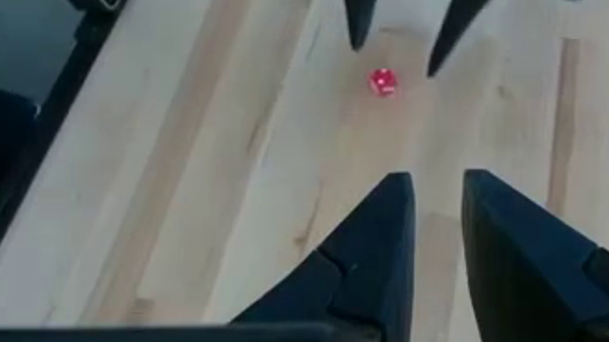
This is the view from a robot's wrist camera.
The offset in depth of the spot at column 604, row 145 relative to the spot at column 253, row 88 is -6.6 cm.
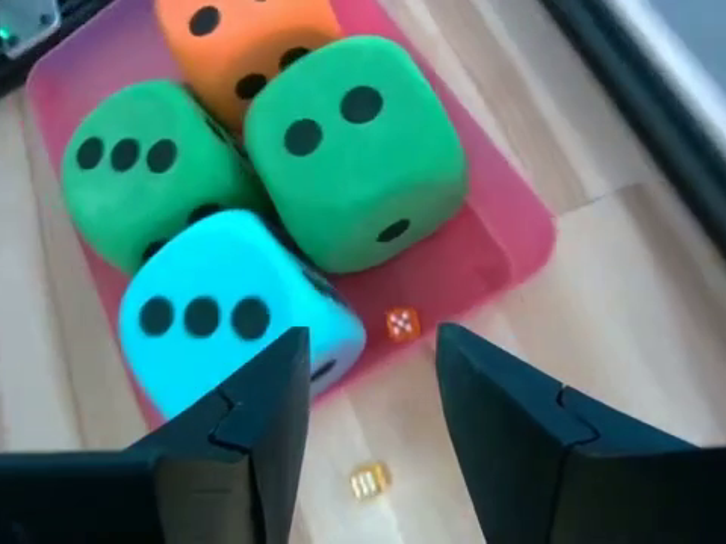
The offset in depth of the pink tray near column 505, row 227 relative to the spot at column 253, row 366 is 17.1 cm.
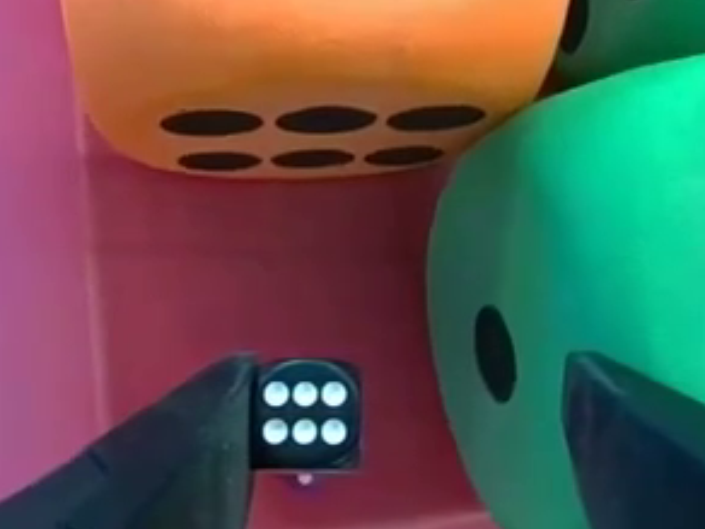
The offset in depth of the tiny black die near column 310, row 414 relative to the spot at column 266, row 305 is -8.5 cm.
